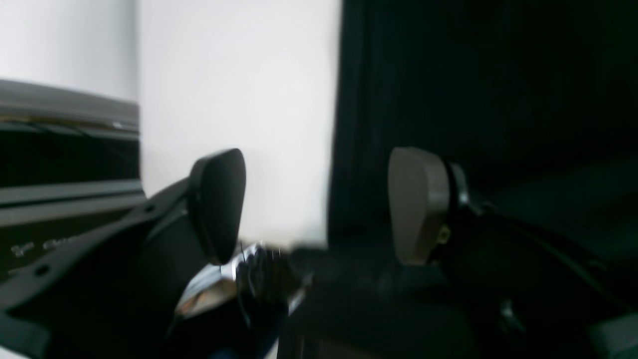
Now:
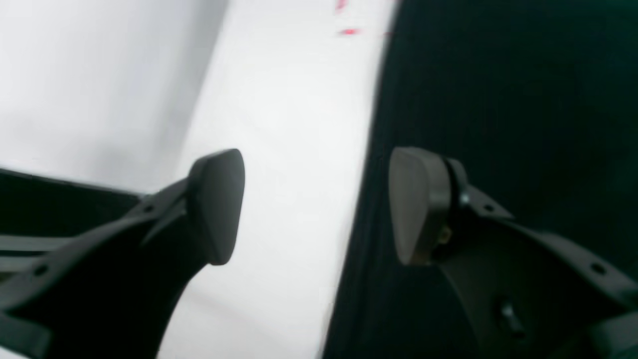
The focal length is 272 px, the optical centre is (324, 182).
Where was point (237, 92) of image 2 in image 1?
out of view
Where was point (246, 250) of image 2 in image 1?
[237, 103]
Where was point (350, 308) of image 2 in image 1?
[352, 131]
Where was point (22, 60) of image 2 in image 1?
out of view
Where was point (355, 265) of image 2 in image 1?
[352, 84]
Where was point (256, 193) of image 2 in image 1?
[236, 41]
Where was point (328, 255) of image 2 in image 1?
[321, 83]
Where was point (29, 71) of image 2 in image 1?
out of view
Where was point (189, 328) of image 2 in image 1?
hidden
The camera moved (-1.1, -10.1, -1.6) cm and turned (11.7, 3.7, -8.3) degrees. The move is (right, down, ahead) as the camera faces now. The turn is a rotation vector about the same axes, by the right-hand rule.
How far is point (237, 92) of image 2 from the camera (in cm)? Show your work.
In image 1: out of view, so can't triangulate
Depth ≈ 32.3 cm
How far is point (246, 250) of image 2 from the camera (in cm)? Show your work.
In image 1: (237, 103)
Lens distortion: small
Corrected for the turn = (237, 103) rotated by (-11.7, -3.7, 8.3) degrees = (230, 147)
Disparity in y = 147 - 250 = -103 px
Pixels from centre = 147 - 182 = -35 px
Depth = (focal length * move down - pixels from centre * move ahead) / disparity = (272 * (-10.1) - (-35) * (-1.6)) / (-103) = (-2747.2 - 56) / (-103) = -2803.2 / (-103) = 27.2 cm
